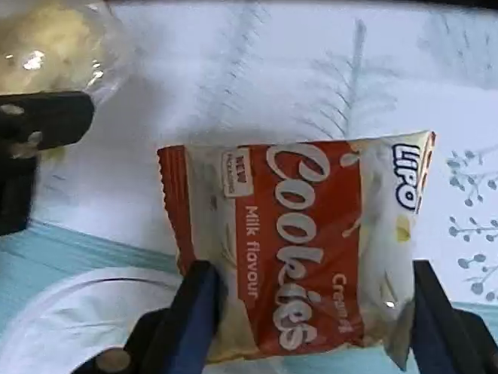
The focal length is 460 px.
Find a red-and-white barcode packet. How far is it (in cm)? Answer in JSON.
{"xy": [306, 229], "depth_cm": 11.2}
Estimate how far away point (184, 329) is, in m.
0.084
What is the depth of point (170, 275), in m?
0.235
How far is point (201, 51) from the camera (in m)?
0.313
